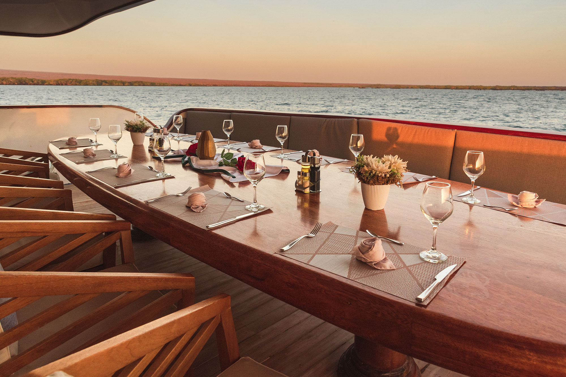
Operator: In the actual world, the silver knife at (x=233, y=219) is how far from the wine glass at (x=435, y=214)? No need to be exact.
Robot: around 59 cm
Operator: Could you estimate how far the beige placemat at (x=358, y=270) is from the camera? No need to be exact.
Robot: around 93 cm
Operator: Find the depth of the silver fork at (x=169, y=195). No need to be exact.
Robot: around 149 cm
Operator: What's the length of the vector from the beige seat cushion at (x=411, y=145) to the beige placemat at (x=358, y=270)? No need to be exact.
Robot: around 221 cm
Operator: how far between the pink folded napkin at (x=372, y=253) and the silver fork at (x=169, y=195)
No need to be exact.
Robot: around 86 cm
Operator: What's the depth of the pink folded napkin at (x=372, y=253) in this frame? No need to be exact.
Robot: around 94 cm
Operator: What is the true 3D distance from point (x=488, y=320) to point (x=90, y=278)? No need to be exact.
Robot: around 87 cm
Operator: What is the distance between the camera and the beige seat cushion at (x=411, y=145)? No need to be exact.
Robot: around 293 cm
